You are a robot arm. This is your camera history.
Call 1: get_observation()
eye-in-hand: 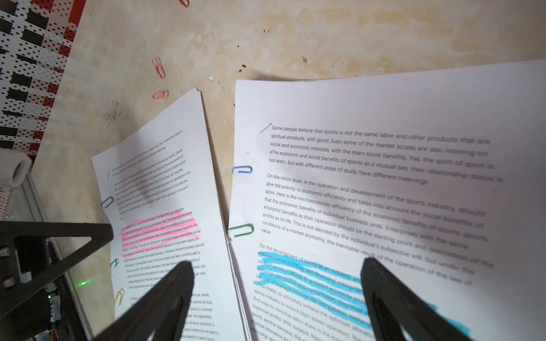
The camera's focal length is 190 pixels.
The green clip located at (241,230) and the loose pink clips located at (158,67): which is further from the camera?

The loose pink clips.

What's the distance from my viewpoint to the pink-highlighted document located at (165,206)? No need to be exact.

224 mm.

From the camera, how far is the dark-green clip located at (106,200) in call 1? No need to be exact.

278 mm.

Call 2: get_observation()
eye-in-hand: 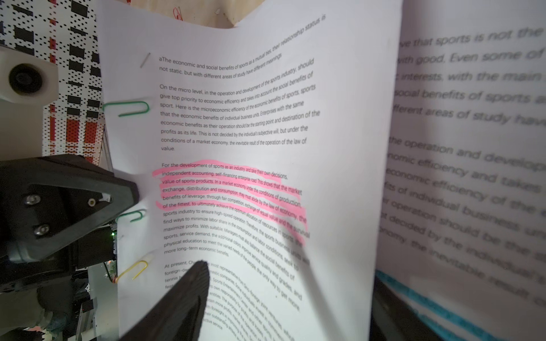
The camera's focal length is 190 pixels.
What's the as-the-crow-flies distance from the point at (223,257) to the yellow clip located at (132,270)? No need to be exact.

69 mm.

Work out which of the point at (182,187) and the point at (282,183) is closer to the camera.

The point at (282,183).

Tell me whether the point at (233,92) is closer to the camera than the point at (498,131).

No.

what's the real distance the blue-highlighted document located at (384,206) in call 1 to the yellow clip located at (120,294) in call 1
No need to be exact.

338 mm.

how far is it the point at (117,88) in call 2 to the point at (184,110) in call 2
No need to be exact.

45 mm.

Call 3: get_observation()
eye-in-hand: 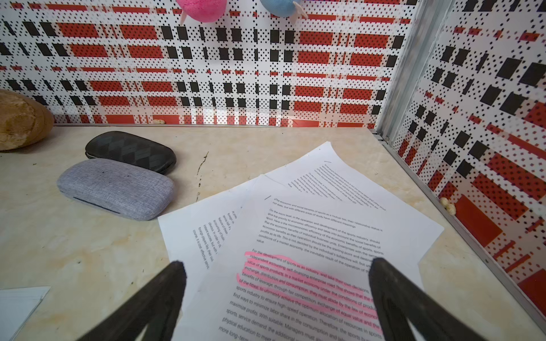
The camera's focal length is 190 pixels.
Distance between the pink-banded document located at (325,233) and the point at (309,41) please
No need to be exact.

366 mm.

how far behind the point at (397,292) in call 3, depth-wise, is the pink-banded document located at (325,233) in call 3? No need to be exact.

167 mm.

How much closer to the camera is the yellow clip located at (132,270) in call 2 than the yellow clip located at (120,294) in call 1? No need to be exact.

106 mm.

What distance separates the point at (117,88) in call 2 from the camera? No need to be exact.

135 mm.

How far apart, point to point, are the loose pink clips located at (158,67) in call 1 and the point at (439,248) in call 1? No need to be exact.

320 mm.

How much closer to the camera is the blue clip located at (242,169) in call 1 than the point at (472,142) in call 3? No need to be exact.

119 mm.

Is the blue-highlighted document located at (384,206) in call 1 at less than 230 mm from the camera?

Yes.

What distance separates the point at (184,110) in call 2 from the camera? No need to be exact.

151 mm.

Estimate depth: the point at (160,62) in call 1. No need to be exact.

236 mm.

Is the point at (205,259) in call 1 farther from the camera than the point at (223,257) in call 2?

Yes.

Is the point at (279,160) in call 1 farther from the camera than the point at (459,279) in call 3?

No.

